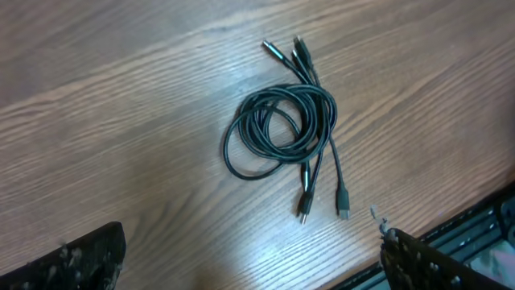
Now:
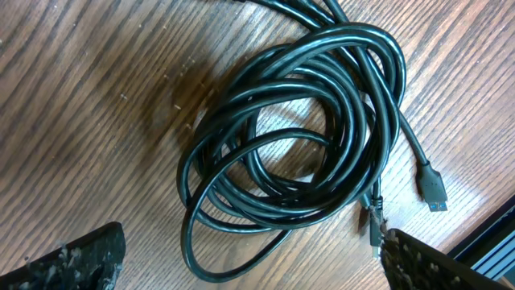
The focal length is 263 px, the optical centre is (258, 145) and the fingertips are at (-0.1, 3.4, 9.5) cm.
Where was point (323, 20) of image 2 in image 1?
[310, 82]
